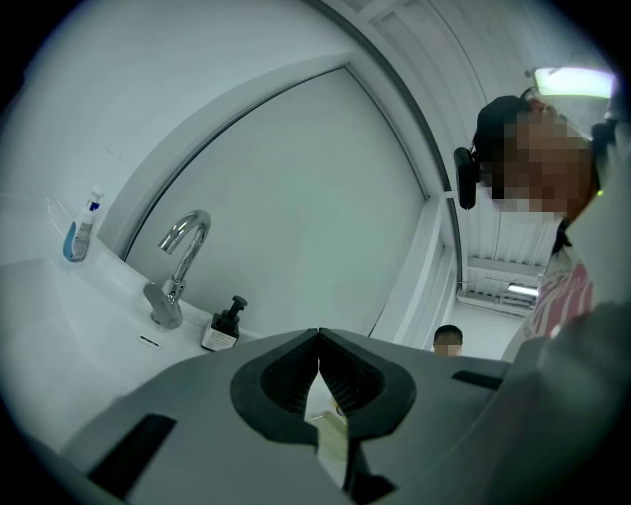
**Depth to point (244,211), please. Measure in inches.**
21 in

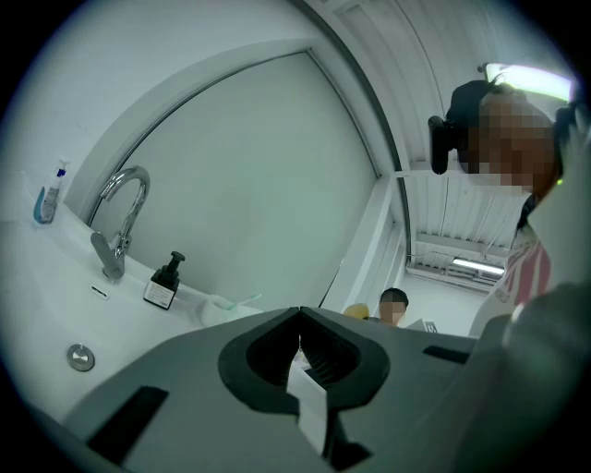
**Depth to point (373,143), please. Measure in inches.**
48 in

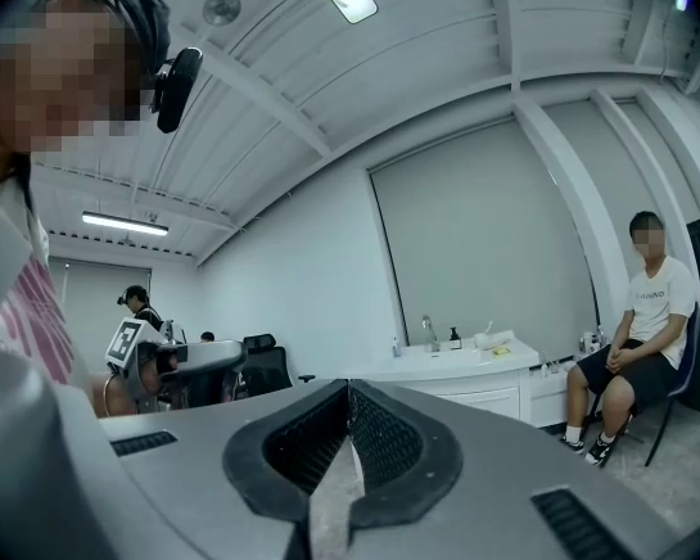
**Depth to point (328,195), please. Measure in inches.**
74 in

